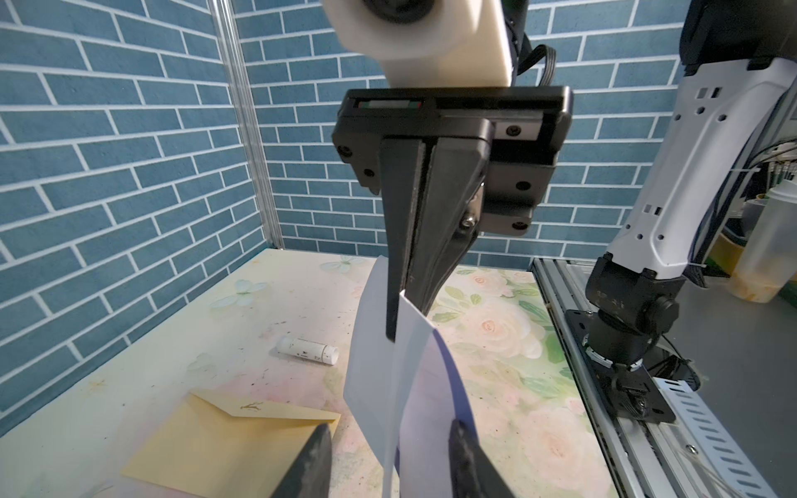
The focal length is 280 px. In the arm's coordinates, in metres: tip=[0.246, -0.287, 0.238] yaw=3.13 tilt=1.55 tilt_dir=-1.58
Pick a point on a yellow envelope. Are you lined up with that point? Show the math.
Yellow envelope: at (224, 440)
Where the gripper would land if lowered vertically: (388, 473)
Offset right in the picture ~ -0.206 m
Offset up in the picture ~ 0.154 m
Picture right, in the arm's axes = (cos(yaw), sin(yaw)) = (cos(3.13), sin(3.13)) = (-1.000, 0.012)
Picture up, in the arm's axes = (-sin(yaw), cos(yaw)) = (-0.012, -1.000)
Move = offset right * picture right + offset up * picture up = -0.206 * (-1.000, 0.012) + 0.154 * (-0.012, -1.000) = (0.204, -0.156) m
New position = tip + move = (0.246, -0.287) + (0.204, -0.156) = (0.450, -0.443) m
Length of the move = sqrt(0.204**2 + (-0.156)**2) = 0.257 m
Lined up (within 0.02 m)? 0.257 >= 0.02, so no
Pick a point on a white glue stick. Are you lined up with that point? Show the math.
White glue stick: at (307, 349)
Where the gripper would land if lowered vertically: (388, 473)
Offset right in the picture ~ -0.129 m
Offset up in the picture ~ 0.272 m
Picture right, in the arm's axes = (cos(yaw), sin(yaw)) = (cos(3.13), sin(3.13)) = (-1.000, 0.012)
Picture up, in the arm's axes = (-sin(yaw), cos(yaw)) = (-0.012, -1.000)
Move = offset right * picture right + offset up * picture up = -0.129 * (-1.000, 0.012) + 0.272 * (-0.012, -1.000) = (0.126, -0.274) m
New position = tip + move = (0.246, -0.287) + (0.126, -0.274) = (0.372, -0.561) m
Length of the move = sqrt(0.126**2 + (-0.274)**2) = 0.302 m
Lined up (within 0.02 m)? 0.302 >= 0.02, so no
